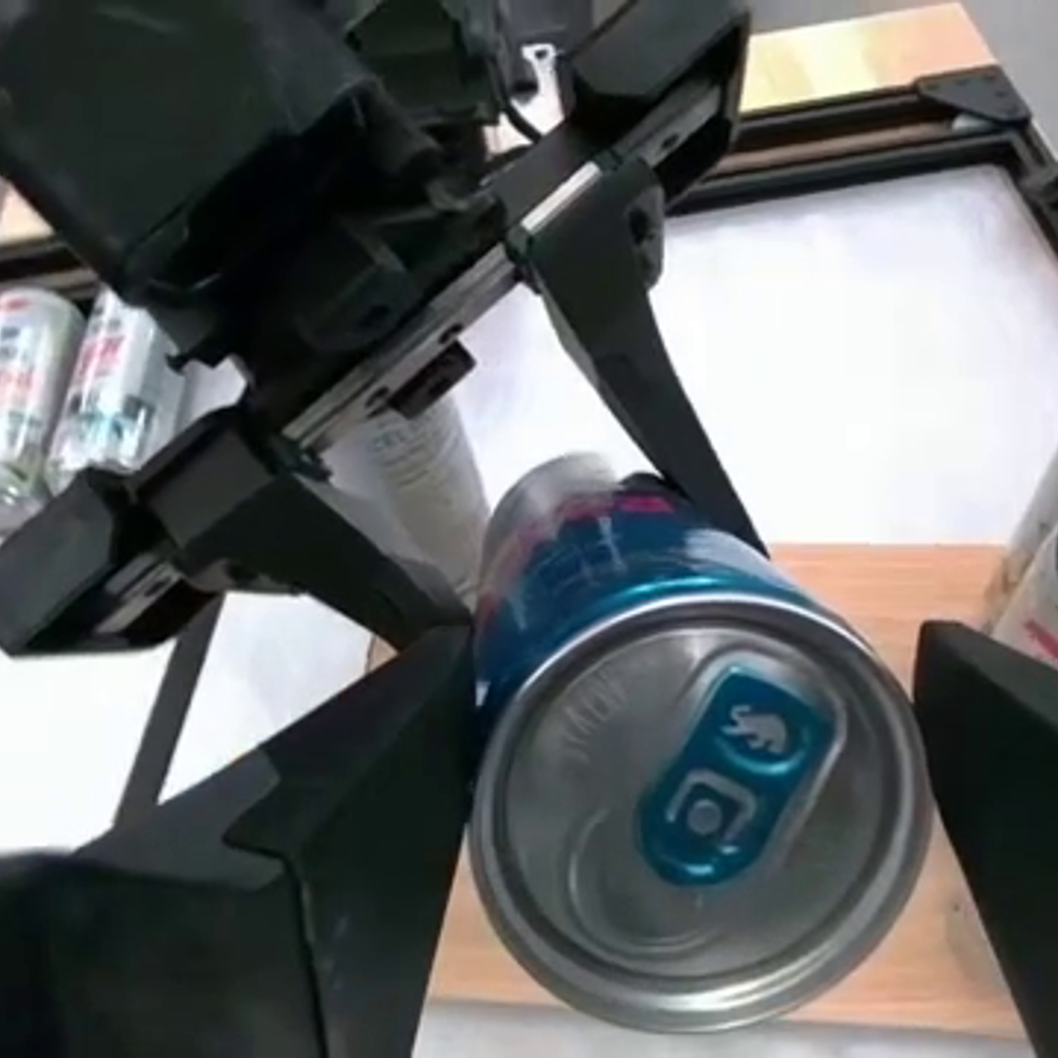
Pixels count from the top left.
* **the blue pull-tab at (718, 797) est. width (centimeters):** 1.3
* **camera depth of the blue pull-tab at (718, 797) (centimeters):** 10.0
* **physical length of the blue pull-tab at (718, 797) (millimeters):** 23
